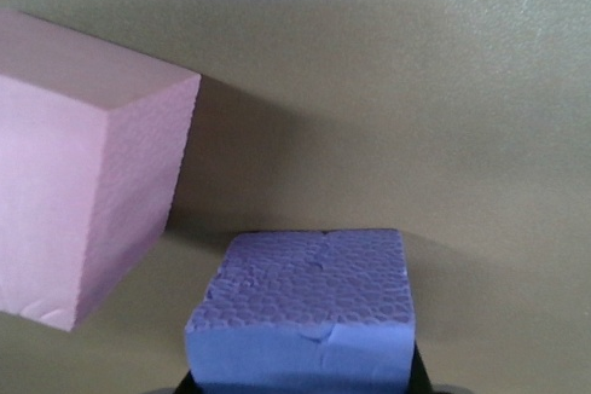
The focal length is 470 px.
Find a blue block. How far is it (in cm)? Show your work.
Pixel: (301, 329)
Endpoints: (187, 352), (412, 352)
Size in the image = 412 - 187 = 225 px
Actual size ≈ 5.6 cm
Depth = focal length * actual size / size in the image = 470 * 5.6 / 225 = 11.7 cm
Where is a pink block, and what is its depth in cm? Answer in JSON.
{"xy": [73, 121], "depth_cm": 9.7}
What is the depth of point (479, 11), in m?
0.139
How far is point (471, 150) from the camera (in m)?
0.154
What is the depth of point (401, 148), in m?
0.155
